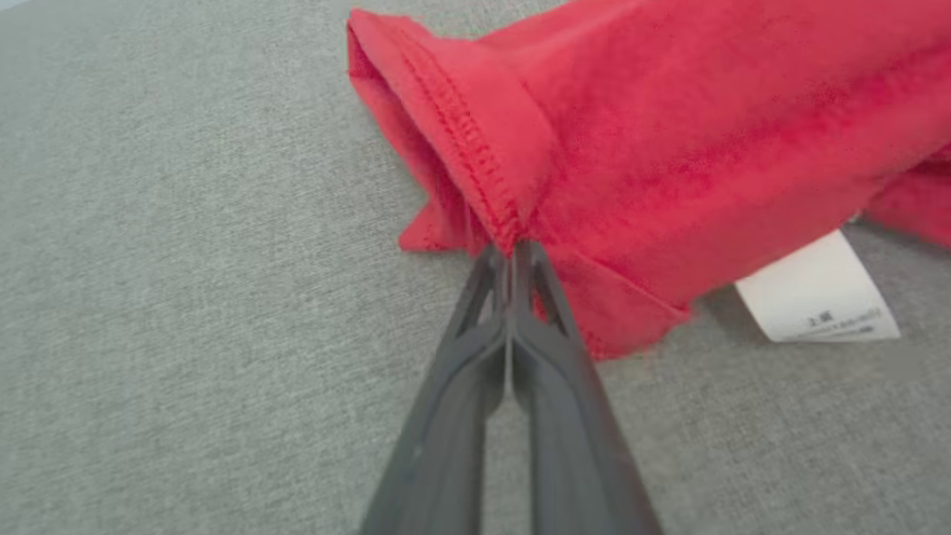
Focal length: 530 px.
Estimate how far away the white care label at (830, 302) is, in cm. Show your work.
Actual span ≈ 2.7 cm
Opposite edges: (767, 336), (873, 280)
Apparent span = √((873 − 767)² + (336 − 280)²) = 120 px
Distance from the camera = focal length × actual span ÷ apparent span = 530 × 2.7 ÷ 120 = 11.9 cm
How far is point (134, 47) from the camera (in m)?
0.230
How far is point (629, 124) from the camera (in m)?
0.123
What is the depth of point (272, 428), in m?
0.133
